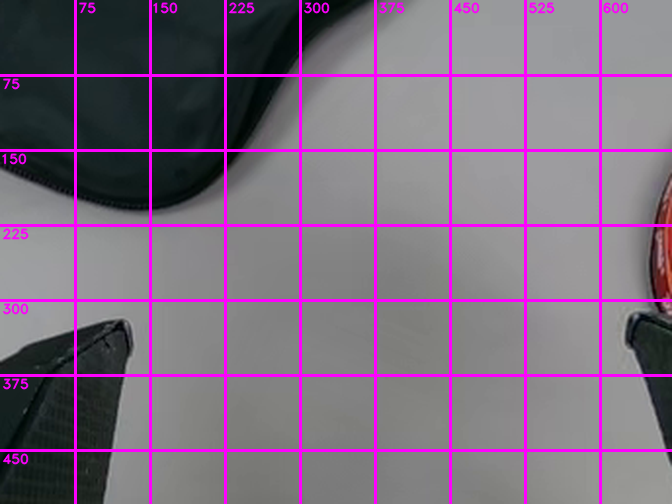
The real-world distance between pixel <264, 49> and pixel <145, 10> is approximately 46 mm.
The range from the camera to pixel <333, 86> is 270 mm.
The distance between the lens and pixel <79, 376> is 83 mm.
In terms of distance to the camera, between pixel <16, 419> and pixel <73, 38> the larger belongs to pixel <73, 38>.
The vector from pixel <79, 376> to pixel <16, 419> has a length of 13 mm.
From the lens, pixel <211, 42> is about 270 mm away.
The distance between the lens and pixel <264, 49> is 270 mm.
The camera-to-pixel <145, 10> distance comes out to 274 mm.
